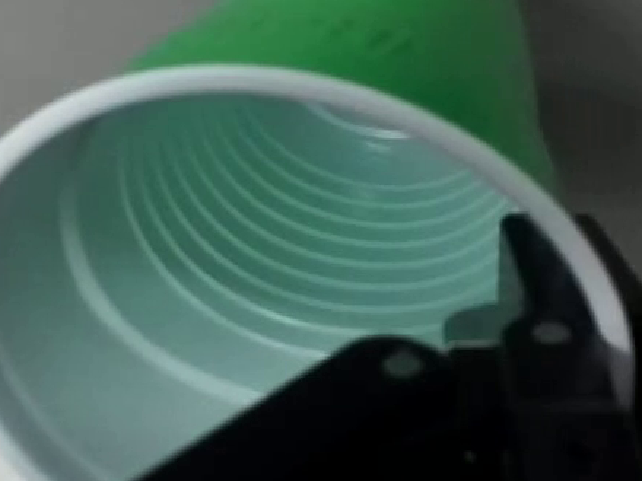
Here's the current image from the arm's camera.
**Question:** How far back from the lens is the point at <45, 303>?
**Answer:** 0.169 m

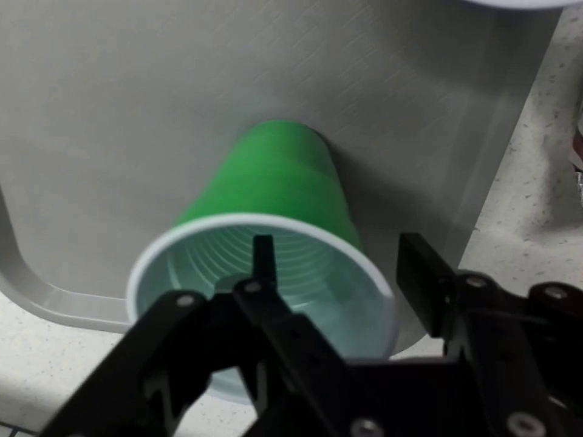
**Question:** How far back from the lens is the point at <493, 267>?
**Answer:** 0.289 m

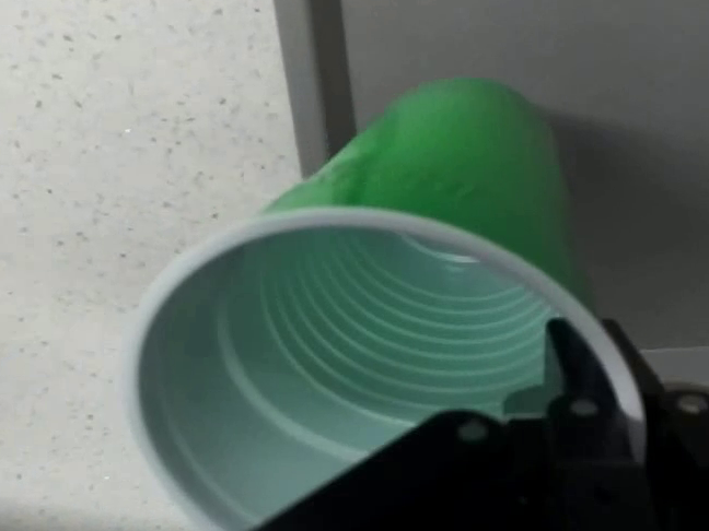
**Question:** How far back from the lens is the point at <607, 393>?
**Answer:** 0.125 m

